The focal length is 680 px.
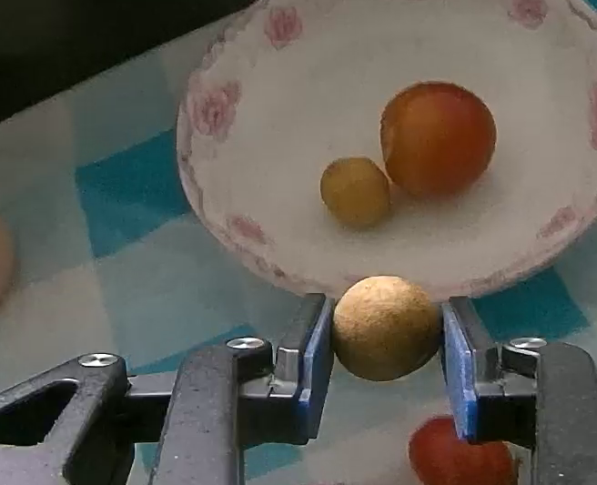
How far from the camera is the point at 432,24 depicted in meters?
0.297

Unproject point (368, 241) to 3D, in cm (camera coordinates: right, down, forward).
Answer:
(2.6, 0.0, 25.3)

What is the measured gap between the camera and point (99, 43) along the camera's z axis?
12.80 inches

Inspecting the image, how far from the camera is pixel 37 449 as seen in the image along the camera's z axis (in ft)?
0.254

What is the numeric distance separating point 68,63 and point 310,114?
0.445 ft

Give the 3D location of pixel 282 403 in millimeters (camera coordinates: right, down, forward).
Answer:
(-3, 26, 107)

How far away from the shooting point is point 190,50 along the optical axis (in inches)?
13.18

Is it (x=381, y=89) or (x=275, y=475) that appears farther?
(x=381, y=89)

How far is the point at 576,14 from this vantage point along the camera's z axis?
0.257 metres

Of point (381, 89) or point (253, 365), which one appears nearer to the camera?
point (253, 365)

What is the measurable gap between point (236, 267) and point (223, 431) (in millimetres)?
183

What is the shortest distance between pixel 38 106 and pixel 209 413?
0.977ft

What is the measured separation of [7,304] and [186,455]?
0.232 meters

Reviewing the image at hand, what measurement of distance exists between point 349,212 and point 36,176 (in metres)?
0.164

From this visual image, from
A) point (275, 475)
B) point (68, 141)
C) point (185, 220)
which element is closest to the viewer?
point (275, 475)

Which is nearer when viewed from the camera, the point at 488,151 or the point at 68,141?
the point at 488,151

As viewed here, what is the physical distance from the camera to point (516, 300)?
23.4 centimetres

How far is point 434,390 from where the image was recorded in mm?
225

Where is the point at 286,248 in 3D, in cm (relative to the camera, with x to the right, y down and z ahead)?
(-0.5, 0.2, 24.8)

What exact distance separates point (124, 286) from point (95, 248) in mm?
25

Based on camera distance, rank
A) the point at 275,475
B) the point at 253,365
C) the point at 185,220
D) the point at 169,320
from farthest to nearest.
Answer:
the point at 185,220 > the point at 169,320 > the point at 275,475 > the point at 253,365

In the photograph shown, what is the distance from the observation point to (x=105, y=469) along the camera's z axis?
0.294 ft

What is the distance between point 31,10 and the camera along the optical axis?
0.971 feet
